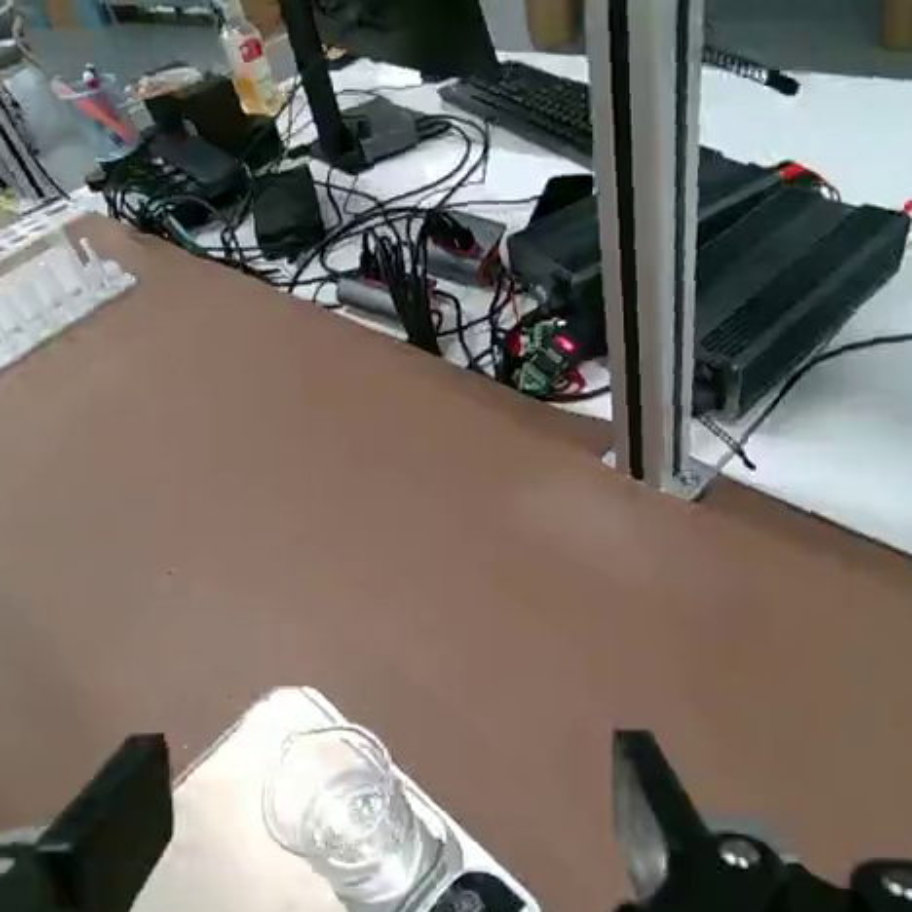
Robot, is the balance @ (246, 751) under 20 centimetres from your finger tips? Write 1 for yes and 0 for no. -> 0
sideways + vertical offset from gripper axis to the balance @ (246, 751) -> left by 9.9 centimetres / down by 13.0 centimetres
